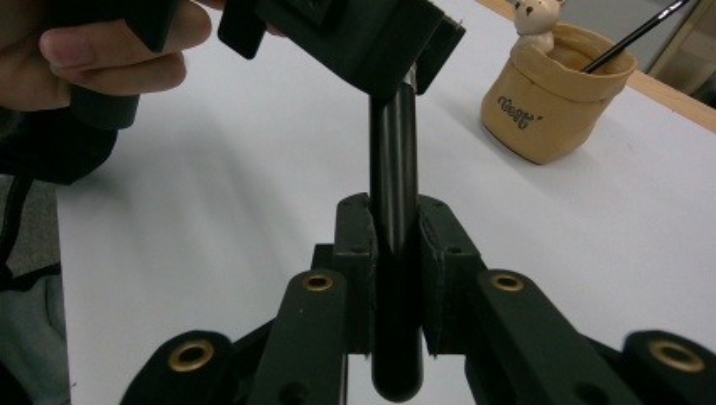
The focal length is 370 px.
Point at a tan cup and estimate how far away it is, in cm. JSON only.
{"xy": [546, 102], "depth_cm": 25.1}
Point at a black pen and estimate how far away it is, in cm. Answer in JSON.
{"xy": [657, 17], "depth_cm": 24.0}
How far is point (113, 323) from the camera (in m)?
0.183
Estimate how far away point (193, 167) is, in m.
0.257
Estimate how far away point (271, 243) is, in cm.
22.1
